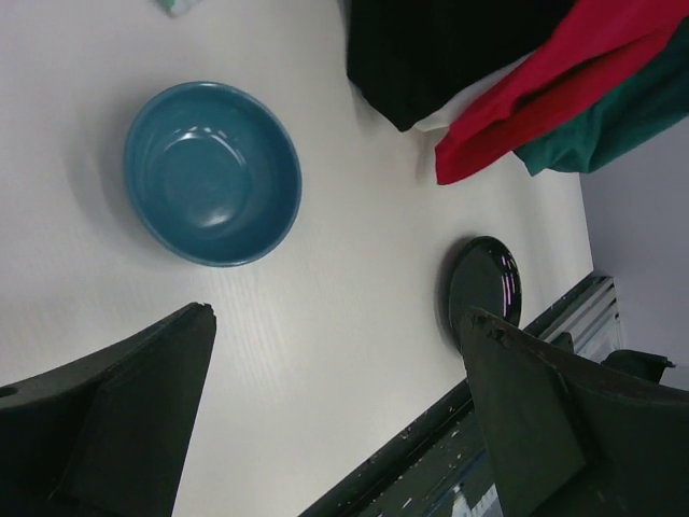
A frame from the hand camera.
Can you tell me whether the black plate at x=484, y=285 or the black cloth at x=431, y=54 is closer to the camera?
the black cloth
